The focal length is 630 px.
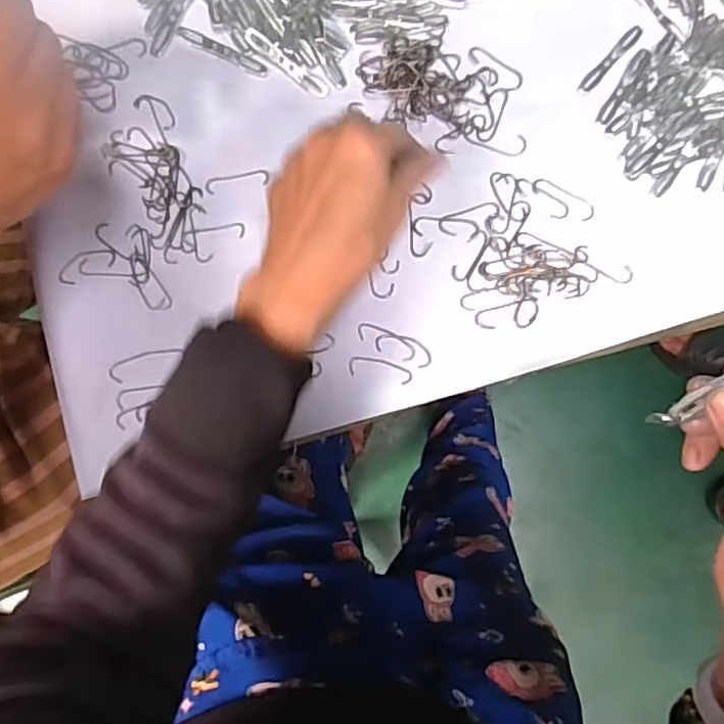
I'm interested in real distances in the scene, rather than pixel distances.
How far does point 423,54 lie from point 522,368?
0.769 feet

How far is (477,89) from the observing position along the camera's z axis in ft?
1.448

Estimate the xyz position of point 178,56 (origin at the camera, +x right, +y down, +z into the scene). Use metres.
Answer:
(-0.130, -0.217, 0.443)

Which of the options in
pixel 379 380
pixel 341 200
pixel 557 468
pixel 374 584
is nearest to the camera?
pixel 341 200

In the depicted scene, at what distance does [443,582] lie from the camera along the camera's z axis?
58.4 cm

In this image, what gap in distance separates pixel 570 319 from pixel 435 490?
40.3 cm

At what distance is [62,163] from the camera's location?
272mm

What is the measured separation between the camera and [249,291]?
0.309 m

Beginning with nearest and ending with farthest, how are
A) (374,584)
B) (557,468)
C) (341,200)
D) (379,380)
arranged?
1. (341,200)
2. (379,380)
3. (374,584)
4. (557,468)

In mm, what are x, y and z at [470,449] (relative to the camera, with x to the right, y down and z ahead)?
(154, 123, 888)

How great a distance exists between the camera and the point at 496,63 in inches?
17.52

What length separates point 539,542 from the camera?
116.3 cm

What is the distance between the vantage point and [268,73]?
44.3 centimetres

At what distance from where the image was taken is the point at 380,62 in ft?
1.448

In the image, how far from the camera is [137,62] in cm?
44.2

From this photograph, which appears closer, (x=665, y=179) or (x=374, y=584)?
(x=665, y=179)

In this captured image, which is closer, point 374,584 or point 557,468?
point 374,584

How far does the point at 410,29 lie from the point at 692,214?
242 mm

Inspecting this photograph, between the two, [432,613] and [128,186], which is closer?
[128,186]

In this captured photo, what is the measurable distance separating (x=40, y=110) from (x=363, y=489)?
0.981 m

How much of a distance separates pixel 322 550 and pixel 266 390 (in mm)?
271

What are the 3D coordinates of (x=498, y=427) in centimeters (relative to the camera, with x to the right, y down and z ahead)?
(26.4, 12.7, 121.2)

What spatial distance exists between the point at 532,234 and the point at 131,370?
0.285 m
